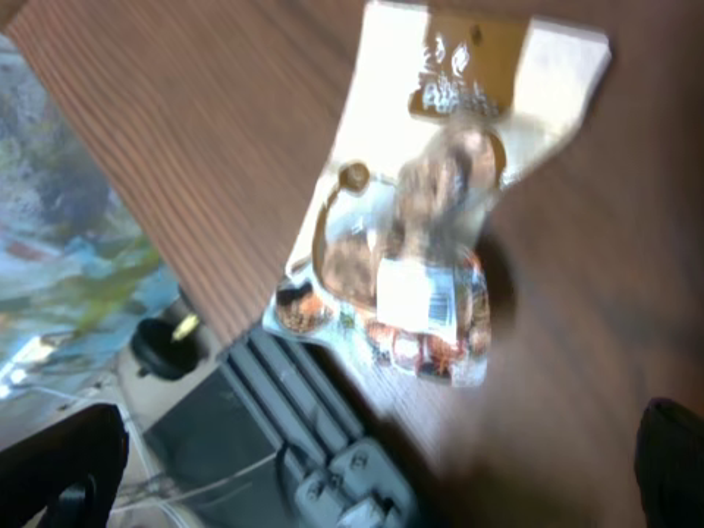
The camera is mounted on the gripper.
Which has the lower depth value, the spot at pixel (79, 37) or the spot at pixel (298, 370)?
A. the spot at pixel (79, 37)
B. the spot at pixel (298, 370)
B.
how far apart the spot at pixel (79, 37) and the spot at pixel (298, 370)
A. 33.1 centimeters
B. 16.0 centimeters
A.
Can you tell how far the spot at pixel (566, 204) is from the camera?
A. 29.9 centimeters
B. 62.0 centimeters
A.
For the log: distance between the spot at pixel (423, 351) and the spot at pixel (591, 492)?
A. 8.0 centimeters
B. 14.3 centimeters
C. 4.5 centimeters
B.
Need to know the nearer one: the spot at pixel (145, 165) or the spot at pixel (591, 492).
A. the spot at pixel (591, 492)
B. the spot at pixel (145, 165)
A.
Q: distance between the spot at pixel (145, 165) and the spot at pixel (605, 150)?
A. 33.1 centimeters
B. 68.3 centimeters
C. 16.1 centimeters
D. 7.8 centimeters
A.
